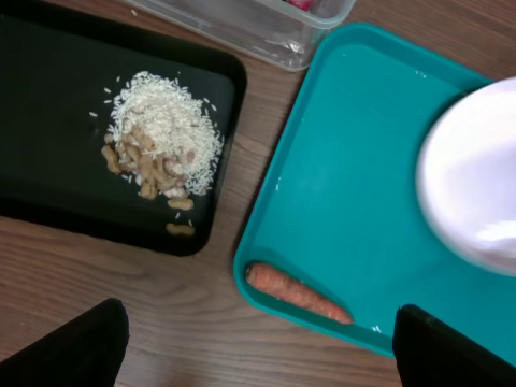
The off-center distance of the teal tray located at (339,230) from the gripper centerline is 0.080 m to the right.
Relative to the end effector, the white plate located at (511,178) falls on the right.
To aim the arm at the black tray located at (20,59), jog it 0.231 m to the left and 0.042 m up.
Measured along the approach axis, the fingertips are short of the teal tray located at (339,230) by 0.241 m.
The arm's lateral step to align the jaws with the carrot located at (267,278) is 0.005 m to the right.
